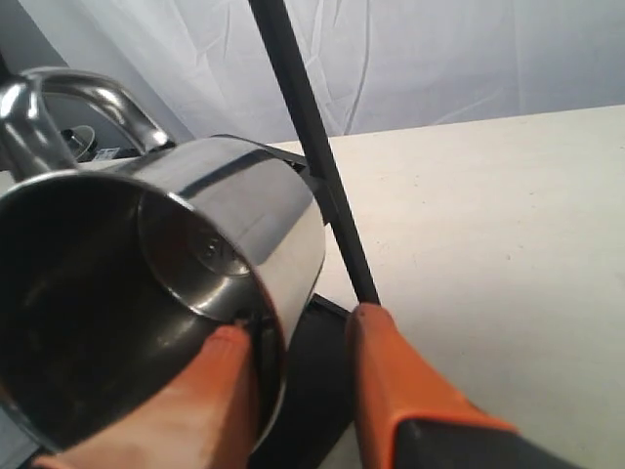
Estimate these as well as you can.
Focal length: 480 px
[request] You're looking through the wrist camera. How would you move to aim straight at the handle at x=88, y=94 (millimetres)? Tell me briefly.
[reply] Jog 65 mm to the left and 55 mm up.
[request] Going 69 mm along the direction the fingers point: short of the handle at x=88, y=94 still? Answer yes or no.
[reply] No
